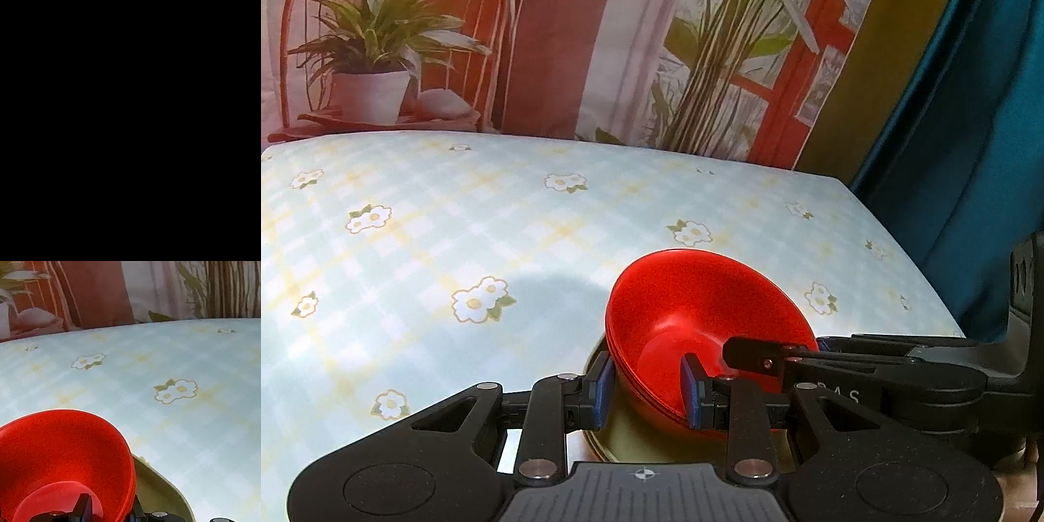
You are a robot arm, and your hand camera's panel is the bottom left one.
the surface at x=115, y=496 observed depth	5.6 in
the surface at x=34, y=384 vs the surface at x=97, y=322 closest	the surface at x=34, y=384
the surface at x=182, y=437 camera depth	9.6 in
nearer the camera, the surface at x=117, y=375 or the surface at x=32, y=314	the surface at x=117, y=375
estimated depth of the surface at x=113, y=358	14.7 in
